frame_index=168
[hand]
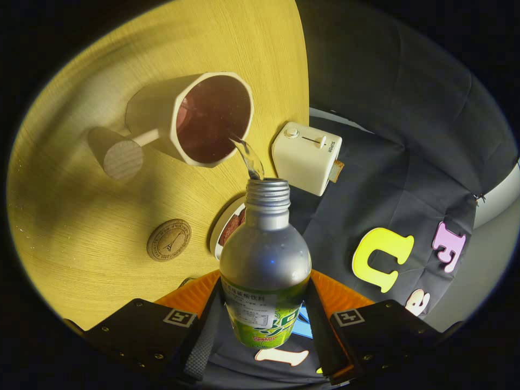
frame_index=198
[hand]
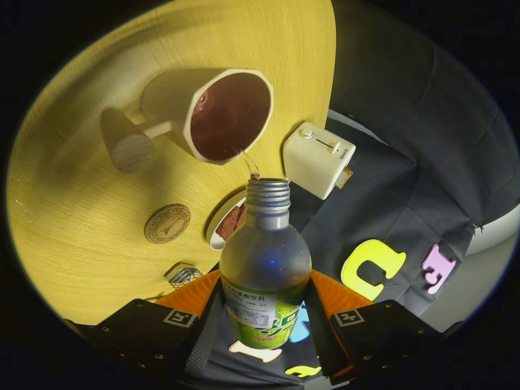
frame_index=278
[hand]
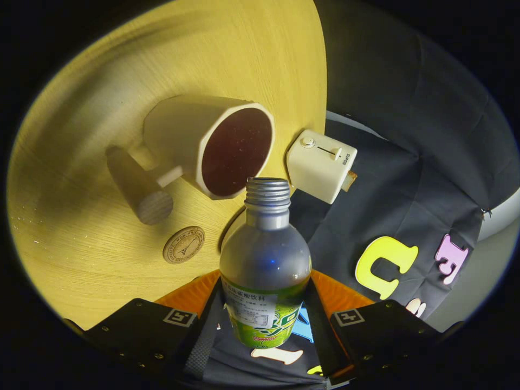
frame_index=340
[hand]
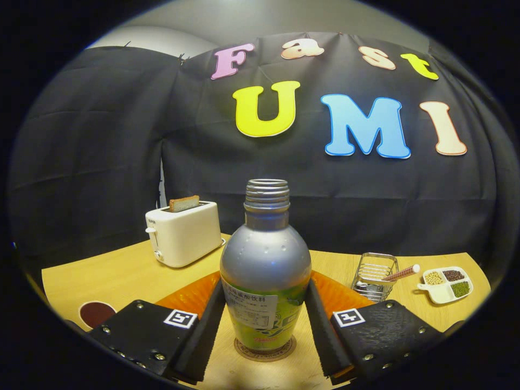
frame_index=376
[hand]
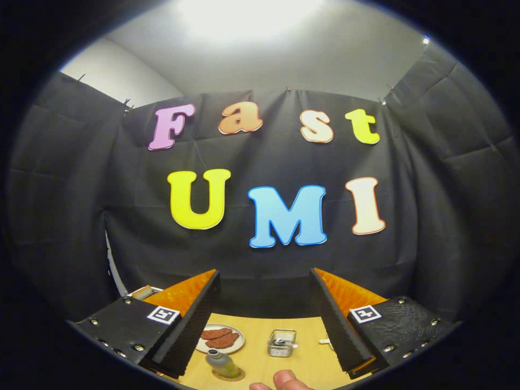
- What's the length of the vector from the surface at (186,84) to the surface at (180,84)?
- Approx. 8.6 centimetres.
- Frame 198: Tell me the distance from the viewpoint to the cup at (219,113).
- Approx. 15.0 centimetres.
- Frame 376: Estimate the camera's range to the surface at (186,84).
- Approx. 156.6 centimetres.
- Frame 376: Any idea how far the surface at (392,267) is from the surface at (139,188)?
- Approx. 132.0 centimetres.
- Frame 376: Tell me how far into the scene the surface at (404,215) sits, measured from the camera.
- Approx. 62.6 centimetres.
